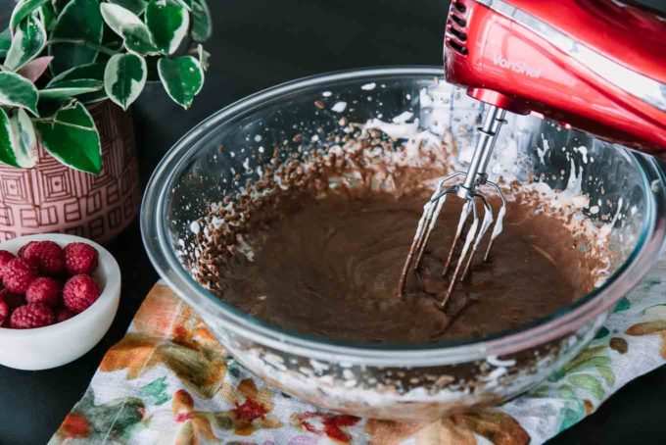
Please report the distance between the lens and the beater shaft seen at (468, 210). Answer in cm.
around 64.9 cm
Report the point-to-point distance between the beater shaft seen at (468, 210) and the raspberry seen at (32, 317). Answer in cm.
around 22.9 cm
Distance of the surface at (225, 166) from the lens, in cm?
around 72.4 cm
Depth of the variegated green leaf seen at (71, 137) from the viewer, in cm?
around 67.3 cm
please estimate depth for the surface at (390, 381)
Answer in cm.
around 57.9 cm
What is the depth value of the raspberry seen at (32, 317), in cm?
around 63.7 cm
Tell me the distance from the viewpoint to the surface at (402, 102). Answer in cm.
around 75.8 cm
